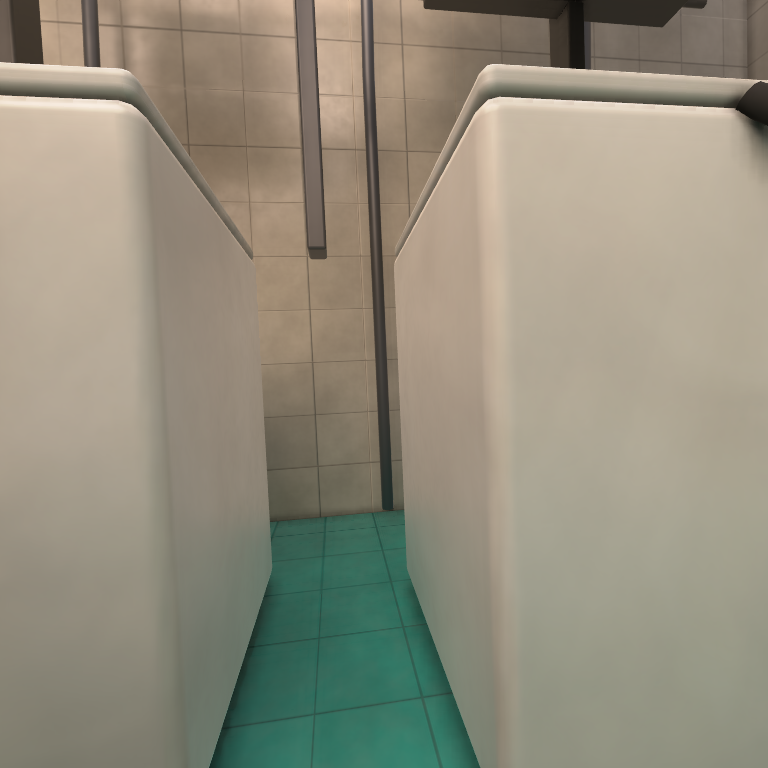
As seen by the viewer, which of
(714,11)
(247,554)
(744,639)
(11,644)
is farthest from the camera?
(714,11)

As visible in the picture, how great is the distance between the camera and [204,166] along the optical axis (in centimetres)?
138.2

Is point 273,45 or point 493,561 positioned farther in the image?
point 273,45

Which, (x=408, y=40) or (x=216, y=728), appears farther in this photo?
(x=408, y=40)

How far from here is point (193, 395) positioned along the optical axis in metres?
0.514

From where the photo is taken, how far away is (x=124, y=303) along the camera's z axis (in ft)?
1.320

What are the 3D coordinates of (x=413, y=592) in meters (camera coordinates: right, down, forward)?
(0.074, 0.520, 0.950)

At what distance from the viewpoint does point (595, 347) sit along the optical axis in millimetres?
408

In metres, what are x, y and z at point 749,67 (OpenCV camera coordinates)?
(1.579, -1.368, 1.646)

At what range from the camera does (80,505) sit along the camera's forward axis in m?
0.403

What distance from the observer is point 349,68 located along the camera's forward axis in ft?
4.719

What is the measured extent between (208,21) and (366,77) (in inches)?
24.30

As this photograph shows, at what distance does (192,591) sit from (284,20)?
72.92 inches

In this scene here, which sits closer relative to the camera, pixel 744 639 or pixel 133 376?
pixel 133 376

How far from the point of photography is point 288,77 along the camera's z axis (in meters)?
1.411

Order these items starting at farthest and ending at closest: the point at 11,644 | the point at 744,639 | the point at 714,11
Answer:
1. the point at 714,11
2. the point at 744,639
3. the point at 11,644

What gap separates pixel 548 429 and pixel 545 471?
0.045 m

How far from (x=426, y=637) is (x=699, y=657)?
494mm

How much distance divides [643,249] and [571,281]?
0.299 feet

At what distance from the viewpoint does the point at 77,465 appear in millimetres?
401

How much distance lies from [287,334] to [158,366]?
1.035 metres

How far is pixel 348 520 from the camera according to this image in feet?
4.693

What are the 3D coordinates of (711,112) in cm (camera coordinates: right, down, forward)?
(36.1, -30.0, 42.0)
